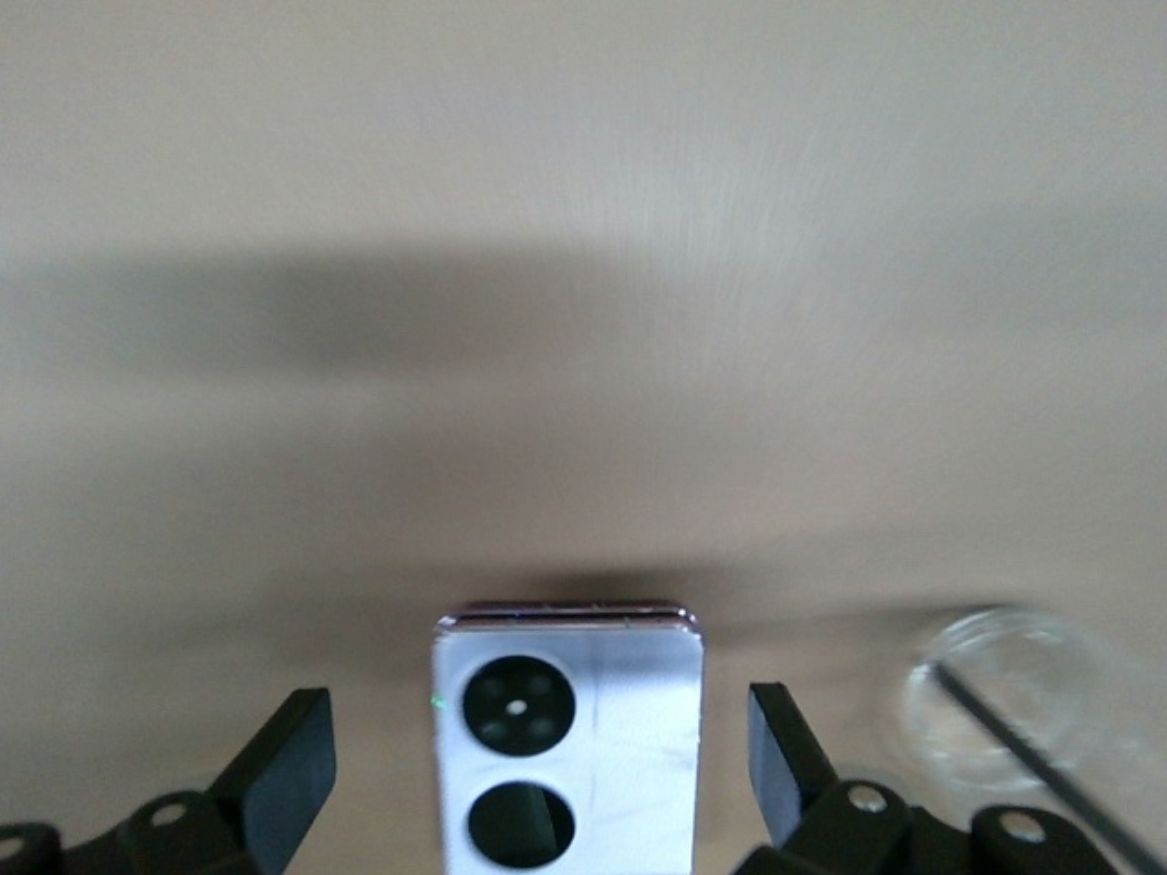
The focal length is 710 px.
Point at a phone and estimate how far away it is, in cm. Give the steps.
Pixel: (569, 700)
Edges: (436, 738), (699, 738)
Apparent size = 699 - 436 = 263 px
Actual size: about 7.8 cm
Distance = focal length * actual size / apparent size = 710 * 7.8 / 263 = 21.1 cm
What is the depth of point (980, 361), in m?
0.199
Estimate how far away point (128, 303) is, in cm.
18.8
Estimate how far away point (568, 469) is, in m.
0.203
